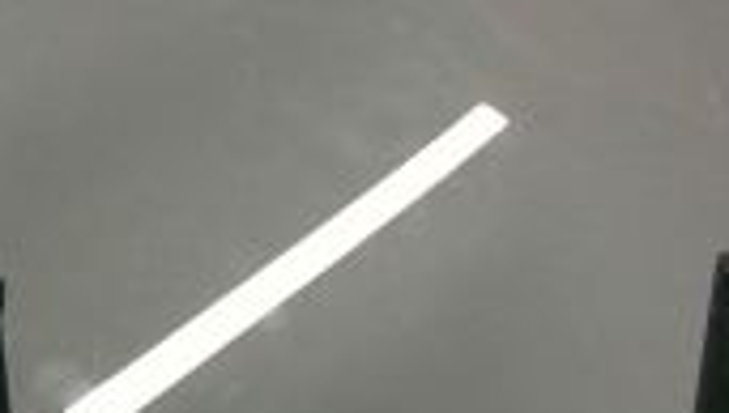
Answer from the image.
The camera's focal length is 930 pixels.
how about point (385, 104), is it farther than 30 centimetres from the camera no
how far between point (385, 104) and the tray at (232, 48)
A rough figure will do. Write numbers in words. three centimetres
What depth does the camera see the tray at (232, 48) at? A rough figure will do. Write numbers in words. sixteen centimetres
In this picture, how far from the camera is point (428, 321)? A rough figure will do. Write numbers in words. fourteen centimetres
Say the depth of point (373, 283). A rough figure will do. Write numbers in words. fifteen centimetres
